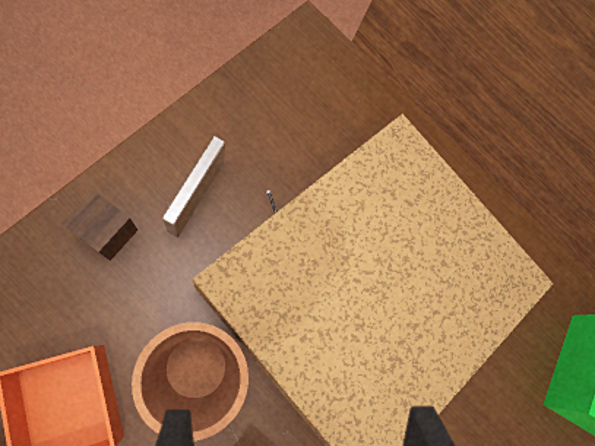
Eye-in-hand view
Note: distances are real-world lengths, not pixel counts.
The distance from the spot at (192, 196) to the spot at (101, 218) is 6.4 cm.
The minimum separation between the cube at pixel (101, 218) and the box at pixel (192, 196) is 2.2 cm.
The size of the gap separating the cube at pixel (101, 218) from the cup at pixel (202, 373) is 7.6 cm.
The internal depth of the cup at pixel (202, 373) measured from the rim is 7.8 cm.
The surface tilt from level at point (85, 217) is 0 deg.
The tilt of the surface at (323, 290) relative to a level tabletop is 0 deg.
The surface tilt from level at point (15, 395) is 89 deg.
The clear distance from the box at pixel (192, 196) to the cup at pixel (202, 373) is 7.2 cm.
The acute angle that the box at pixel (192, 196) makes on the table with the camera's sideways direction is 64 deg.
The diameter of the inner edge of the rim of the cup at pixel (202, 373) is 5.2 cm.
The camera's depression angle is 68 deg.
